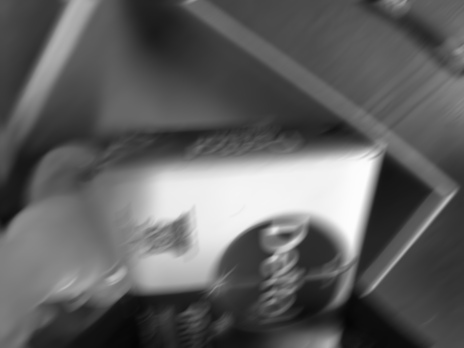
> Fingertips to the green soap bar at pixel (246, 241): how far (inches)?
1.5
